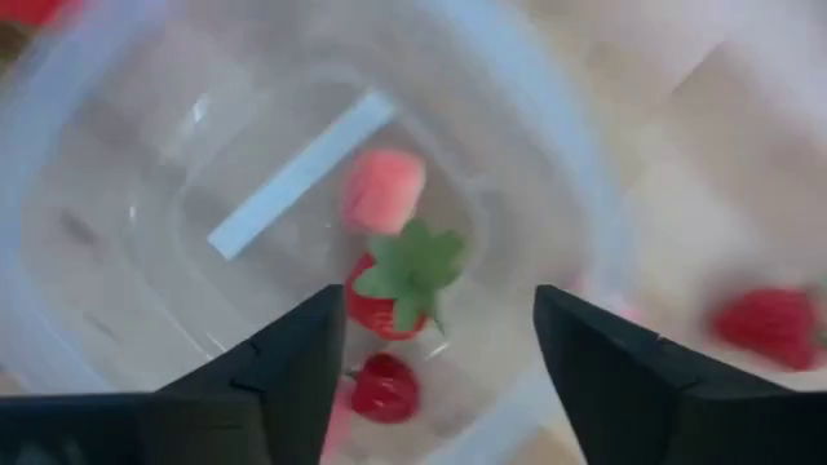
- Rejecting the object shown higher in the frame, which of the strawberry seen at (394,296) or the cherry seen at (384,386) would be chosen?
- The cherry
- If you rotated this photo by 180 degrees, would the strawberry seen at (394,296) be the lower of the two, compared with the cherry seen at (384,386)?
- Yes
